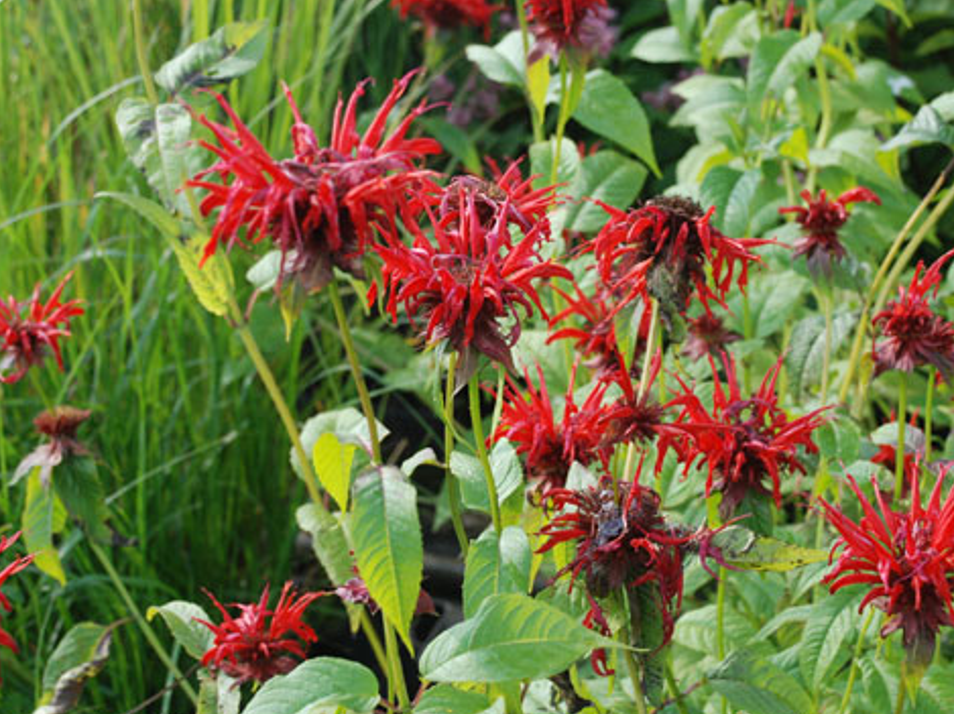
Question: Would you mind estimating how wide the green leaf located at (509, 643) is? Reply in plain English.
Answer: That'd be about 2.8 cm.

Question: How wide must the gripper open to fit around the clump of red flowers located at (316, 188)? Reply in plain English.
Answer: That'd be about 7.9 cm.

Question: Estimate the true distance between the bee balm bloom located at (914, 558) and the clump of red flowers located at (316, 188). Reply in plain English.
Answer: Roughly 24.9 cm.

